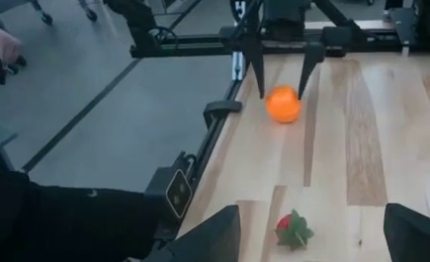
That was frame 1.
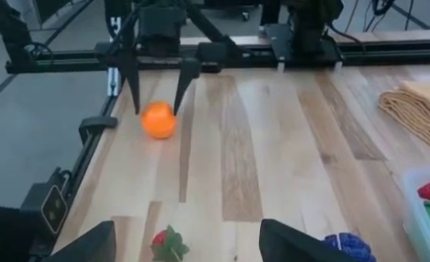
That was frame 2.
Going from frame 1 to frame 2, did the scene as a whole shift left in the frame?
yes

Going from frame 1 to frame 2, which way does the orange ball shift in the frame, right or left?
left

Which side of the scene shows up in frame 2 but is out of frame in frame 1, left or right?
right

